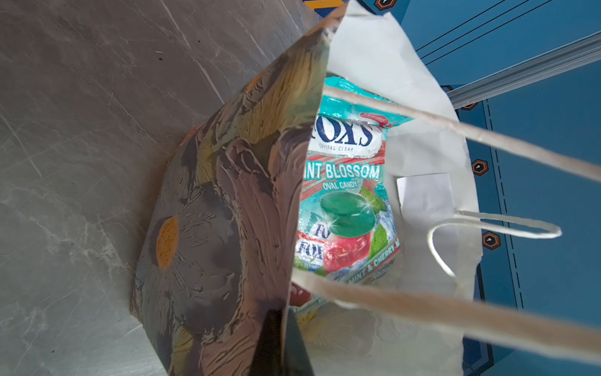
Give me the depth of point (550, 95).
About 69.0 cm from the camera.

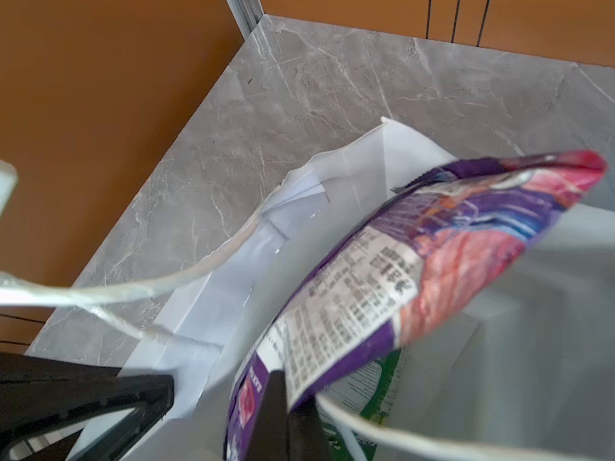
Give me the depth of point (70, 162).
About 46.3 cm from the camera.

